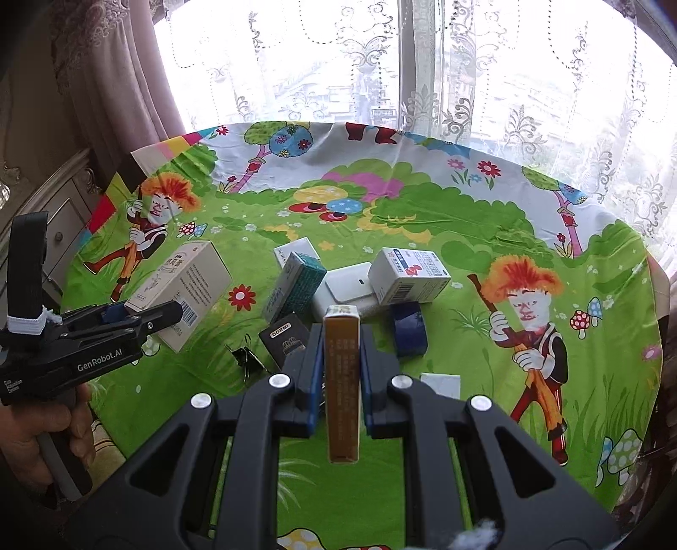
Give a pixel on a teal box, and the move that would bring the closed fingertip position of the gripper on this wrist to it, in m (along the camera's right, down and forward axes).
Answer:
[293, 288], offset (-0.044, -0.014, 0.094)

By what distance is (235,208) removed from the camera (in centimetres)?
41.3

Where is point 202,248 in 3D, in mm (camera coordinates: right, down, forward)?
(-127, -13, 211)

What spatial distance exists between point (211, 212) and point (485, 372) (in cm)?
46.4

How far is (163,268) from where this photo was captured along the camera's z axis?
0.646ft

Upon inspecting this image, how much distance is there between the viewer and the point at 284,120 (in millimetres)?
558

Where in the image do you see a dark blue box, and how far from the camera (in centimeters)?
(408, 332), 22.1 centimeters

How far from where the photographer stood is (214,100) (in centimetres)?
56.0

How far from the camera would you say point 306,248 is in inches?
10.86

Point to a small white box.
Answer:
(440,385)

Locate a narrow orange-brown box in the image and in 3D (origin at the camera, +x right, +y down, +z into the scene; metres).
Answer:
[342,380], at (0.000, 0.047, 0.097)

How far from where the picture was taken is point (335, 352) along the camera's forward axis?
0.098m

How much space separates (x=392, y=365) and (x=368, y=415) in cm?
2.3

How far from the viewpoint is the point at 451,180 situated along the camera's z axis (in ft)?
1.282

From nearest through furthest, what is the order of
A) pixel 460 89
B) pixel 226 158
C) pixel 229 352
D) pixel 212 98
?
pixel 229 352
pixel 460 89
pixel 226 158
pixel 212 98

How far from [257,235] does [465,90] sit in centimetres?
44.1

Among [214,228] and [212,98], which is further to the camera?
[212,98]

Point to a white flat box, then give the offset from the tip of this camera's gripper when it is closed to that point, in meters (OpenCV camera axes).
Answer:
(348,285), offset (0.005, -0.013, 0.131)

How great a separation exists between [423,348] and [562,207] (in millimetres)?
370

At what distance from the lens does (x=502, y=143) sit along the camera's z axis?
1.279 feet

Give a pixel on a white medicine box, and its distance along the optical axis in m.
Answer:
(408,273), 0.227 m

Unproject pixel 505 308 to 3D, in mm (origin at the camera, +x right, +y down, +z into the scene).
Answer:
(186, 52, 253)

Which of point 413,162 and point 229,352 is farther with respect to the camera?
point 413,162
